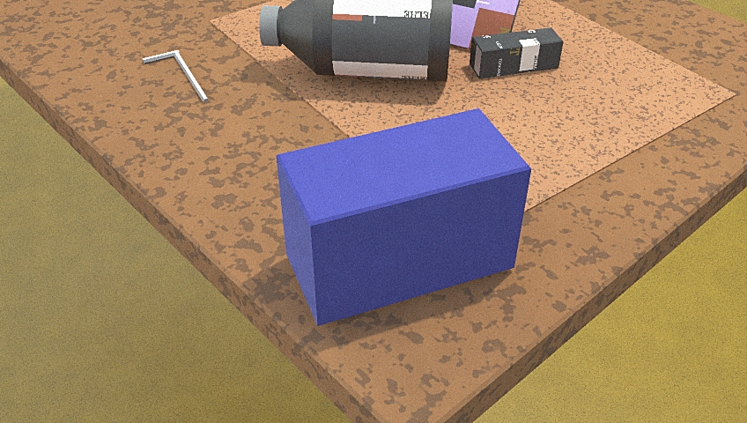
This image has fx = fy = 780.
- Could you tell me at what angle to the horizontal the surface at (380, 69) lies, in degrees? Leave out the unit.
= 67
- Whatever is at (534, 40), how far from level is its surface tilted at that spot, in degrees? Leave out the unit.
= 2
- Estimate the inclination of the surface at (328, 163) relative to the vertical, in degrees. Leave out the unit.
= 90
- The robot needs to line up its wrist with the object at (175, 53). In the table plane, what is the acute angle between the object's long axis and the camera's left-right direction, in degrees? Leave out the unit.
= 63
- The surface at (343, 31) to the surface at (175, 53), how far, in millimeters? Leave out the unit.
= 155
